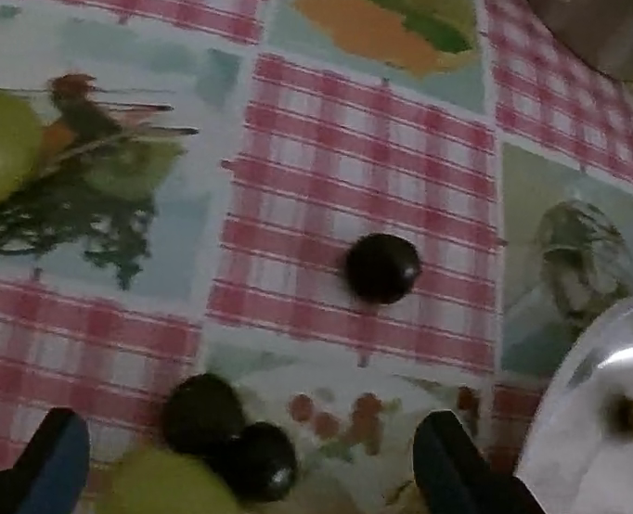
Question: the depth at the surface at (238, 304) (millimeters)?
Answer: Roughly 204 mm.

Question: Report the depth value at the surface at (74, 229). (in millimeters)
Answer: Roughly 191 mm.

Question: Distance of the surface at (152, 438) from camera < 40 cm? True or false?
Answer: True.

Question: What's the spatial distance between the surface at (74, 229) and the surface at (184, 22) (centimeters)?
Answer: Roughly 10.7 cm.

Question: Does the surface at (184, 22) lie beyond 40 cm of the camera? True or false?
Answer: False.

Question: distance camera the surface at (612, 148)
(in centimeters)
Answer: Roughly 30.5 cm.

